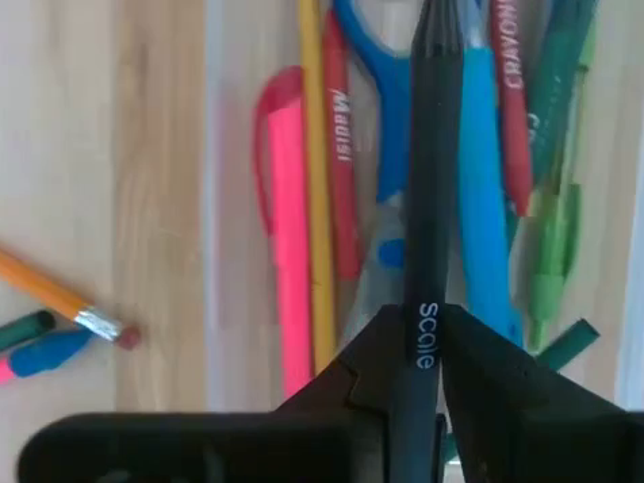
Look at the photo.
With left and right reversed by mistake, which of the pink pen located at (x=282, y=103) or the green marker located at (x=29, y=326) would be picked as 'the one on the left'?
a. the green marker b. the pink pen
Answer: b
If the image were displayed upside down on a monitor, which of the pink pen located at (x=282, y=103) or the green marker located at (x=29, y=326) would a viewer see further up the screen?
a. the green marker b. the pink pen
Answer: a
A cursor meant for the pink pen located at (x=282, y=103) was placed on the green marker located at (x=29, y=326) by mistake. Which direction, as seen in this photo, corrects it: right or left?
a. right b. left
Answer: a
